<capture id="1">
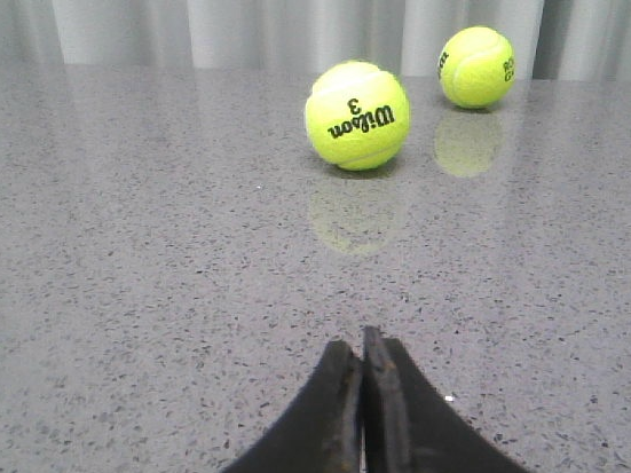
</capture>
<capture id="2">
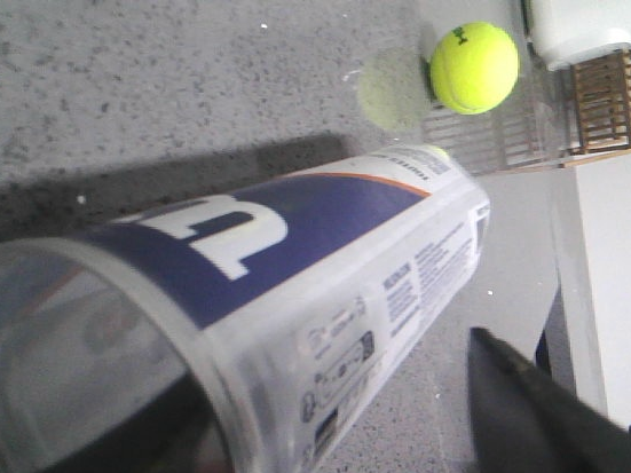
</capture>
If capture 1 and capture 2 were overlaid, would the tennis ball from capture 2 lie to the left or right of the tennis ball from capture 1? right
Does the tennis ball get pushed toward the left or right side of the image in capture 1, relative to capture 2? left
